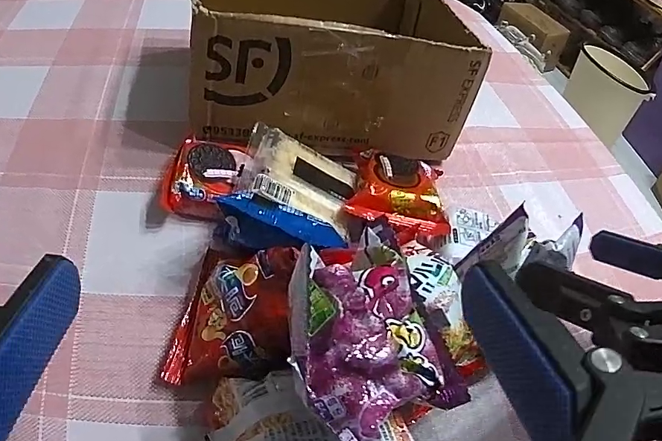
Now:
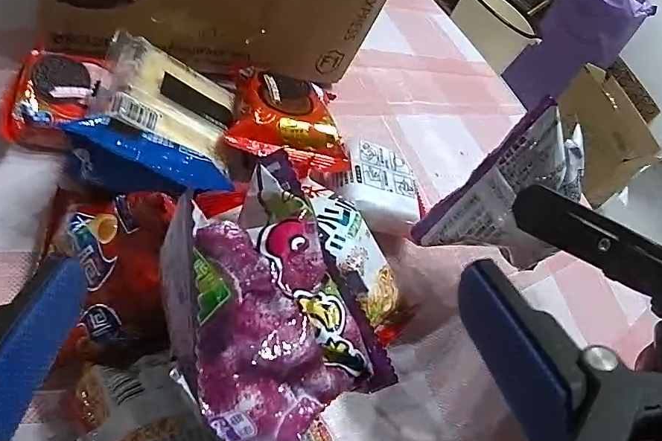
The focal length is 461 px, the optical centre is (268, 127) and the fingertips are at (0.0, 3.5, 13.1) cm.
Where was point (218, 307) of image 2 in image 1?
[325, 322]
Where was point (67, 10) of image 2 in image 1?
[214, 106]
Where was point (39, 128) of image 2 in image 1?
[194, 201]
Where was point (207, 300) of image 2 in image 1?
[318, 317]
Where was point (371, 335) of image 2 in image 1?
[448, 358]
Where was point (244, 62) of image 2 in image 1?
[364, 146]
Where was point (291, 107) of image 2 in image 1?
[401, 181]
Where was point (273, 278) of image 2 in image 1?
[366, 302]
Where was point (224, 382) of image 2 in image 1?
[325, 374]
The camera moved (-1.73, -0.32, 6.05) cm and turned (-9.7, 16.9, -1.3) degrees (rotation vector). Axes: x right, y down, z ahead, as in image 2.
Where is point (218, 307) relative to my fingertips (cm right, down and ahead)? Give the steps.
Same point in image 1: (325, 322)
Lens distortion: too large to triangulate
Estimated depth: about 12.5 cm
Right of the camera: about -1.4 cm
Down from the camera: about 5.2 cm
From the fingertips = (right, down, depth) - fingertips = (-1.4, 5.2, 12.5) - (0.0, 3.5, 13.1) = (-1.4, 1.7, -0.6) cm
Between the fingers? maybe
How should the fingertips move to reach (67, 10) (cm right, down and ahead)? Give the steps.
Same point in image 1: (214, 106)
Lens distortion: too large to triangulate
Estimated depth: about 27.4 cm
Right of the camera: about -13.2 cm
Down from the camera: about -7.7 cm
From the fingertips = (right, down, depth) - fingertips = (-13.2, -7.7, 27.4) - (0.0, 3.5, 13.1) = (-13.2, -11.2, 14.3) cm
Between the fingers? no
